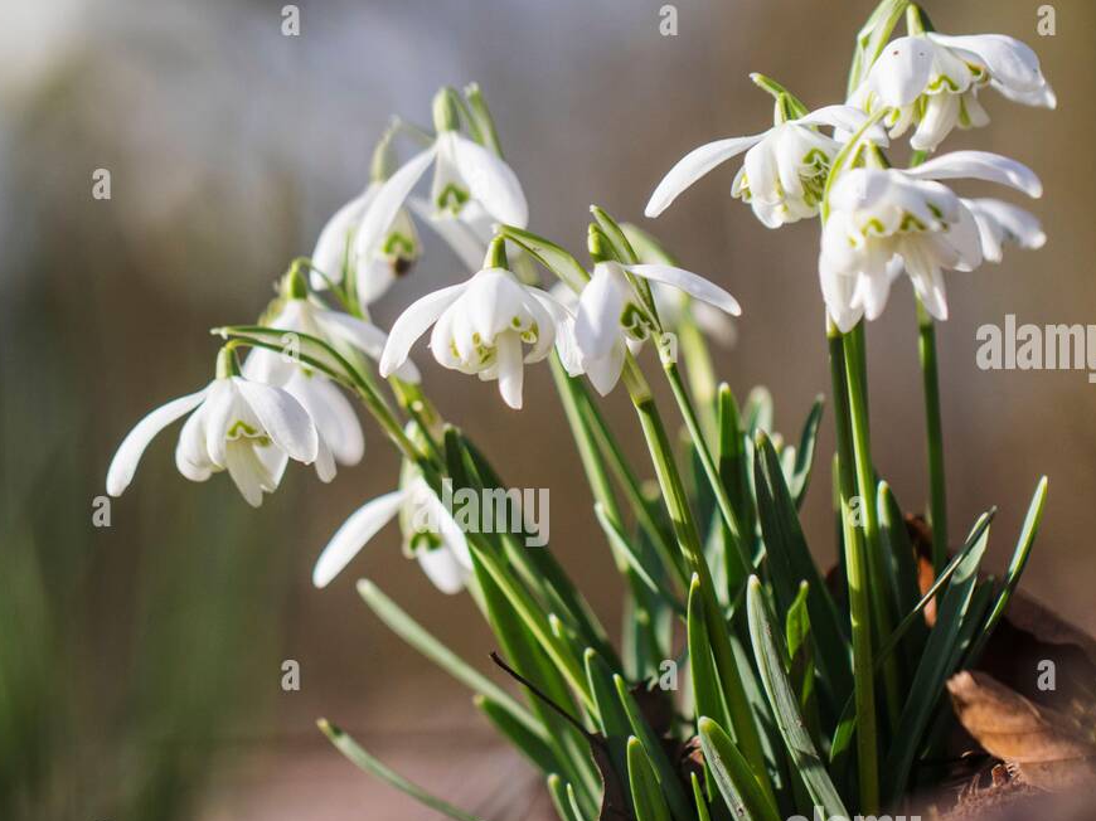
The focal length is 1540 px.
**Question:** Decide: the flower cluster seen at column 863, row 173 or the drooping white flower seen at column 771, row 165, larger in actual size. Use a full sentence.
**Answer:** When sizing up the flower cluster seen at column 863, row 173 and the drooping white flower seen at column 771, row 165, the larger one is the flower cluster.

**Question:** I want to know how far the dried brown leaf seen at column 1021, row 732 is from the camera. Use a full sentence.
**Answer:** The camera's distance to the dried brown leaf seen at column 1021, row 732 comes out to 242 mm.

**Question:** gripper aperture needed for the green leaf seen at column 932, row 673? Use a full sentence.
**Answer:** The width across the green leaf seen at column 932, row 673 works out to 5 mm.

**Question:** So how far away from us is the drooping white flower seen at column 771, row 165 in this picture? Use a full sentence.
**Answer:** The drooping white flower seen at column 771, row 165 sits 234 mm from the camera.

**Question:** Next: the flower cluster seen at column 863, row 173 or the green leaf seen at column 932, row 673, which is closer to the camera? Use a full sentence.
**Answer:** In this photo, of the flower cluster seen at column 863, row 173 and the green leaf seen at column 932, row 673, the one closer to the camera is the flower cluster.

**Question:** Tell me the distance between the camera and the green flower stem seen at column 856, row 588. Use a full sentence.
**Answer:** From where the picture was taken, the green flower stem seen at column 856, row 588 is about 252 mm away.

